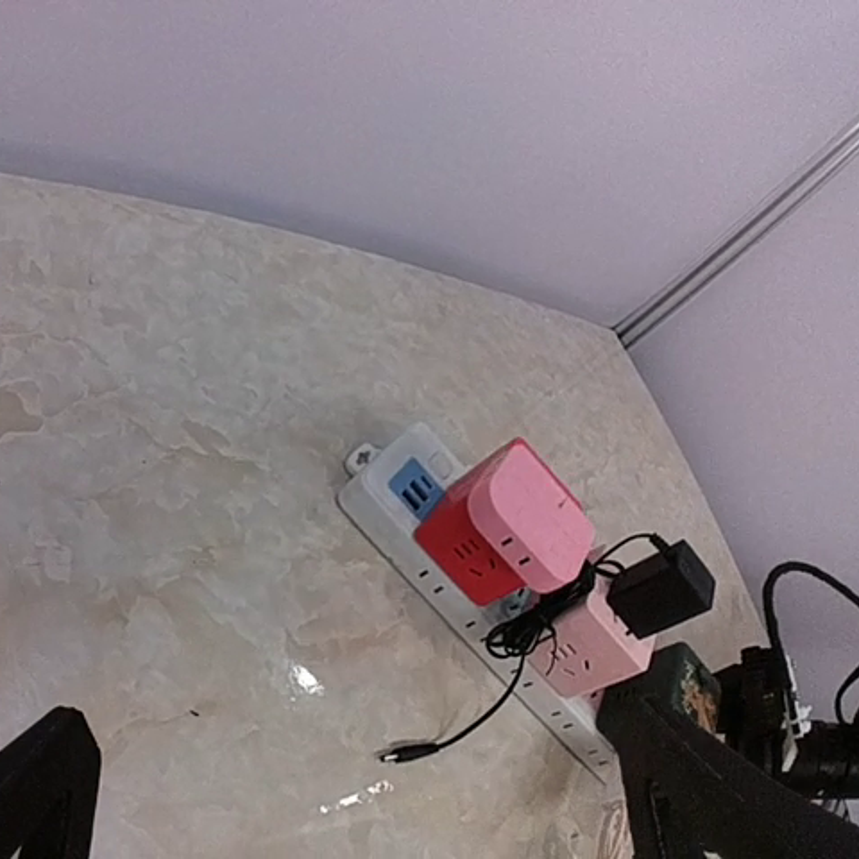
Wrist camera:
[request] how much further does the gripper need to advance to be level with the pale pink cube adapter @ (528, 510)
In centimetres, please.
[reply] 19.4cm.
[request] Would a 30cm advance of the TCP along its approach vector fall short of the red cube adapter @ (457, 550)?
[reply] No.
[request] Quick check: fingertips to the black plug-in charger @ (663, 587), along the approach axis, how far? In centimetres, please.
[reply] 17.1cm.
[request] From the wrist camera view, how far is the thin black lead @ (471, 725) from the fingertips? In centimetres, please.
[reply] 27.2cm.
[request] By how much, and which way, is the pale pink cube adapter @ (528, 510) off to the side of the gripper? In centimetres, please.
[reply] Right by 9.0cm.
